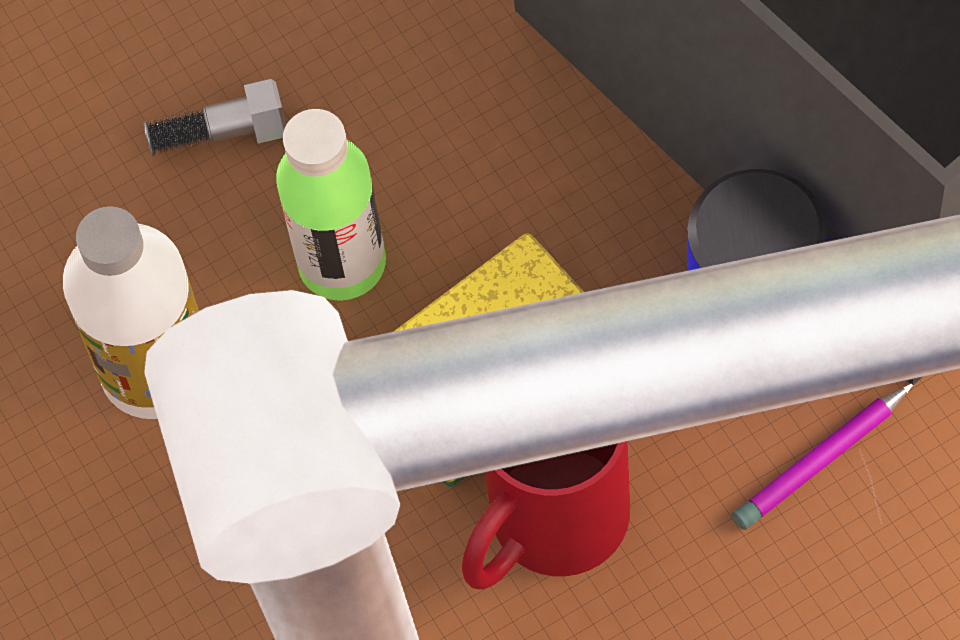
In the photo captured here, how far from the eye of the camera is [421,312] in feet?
5.24

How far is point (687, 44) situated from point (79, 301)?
0.32m

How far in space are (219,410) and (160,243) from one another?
655 millimetres

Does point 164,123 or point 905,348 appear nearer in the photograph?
point 905,348

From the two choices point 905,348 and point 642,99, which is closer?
point 905,348

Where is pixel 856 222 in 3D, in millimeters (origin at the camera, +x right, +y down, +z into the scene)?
(179, -46, 1519)

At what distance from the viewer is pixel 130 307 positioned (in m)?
1.52

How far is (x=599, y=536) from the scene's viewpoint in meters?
1.54

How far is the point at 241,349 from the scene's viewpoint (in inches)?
35.01

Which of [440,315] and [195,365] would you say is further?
[440,315]

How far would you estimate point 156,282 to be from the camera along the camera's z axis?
59.86 inches

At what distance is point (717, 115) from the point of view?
1572 mm

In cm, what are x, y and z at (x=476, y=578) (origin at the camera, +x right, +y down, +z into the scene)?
(-0.2, 12.2, 151.1)

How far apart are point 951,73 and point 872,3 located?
2.31 inches

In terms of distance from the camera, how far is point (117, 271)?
150.0 centimetres

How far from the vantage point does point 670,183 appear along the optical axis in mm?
1661

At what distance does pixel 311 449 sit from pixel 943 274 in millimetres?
195

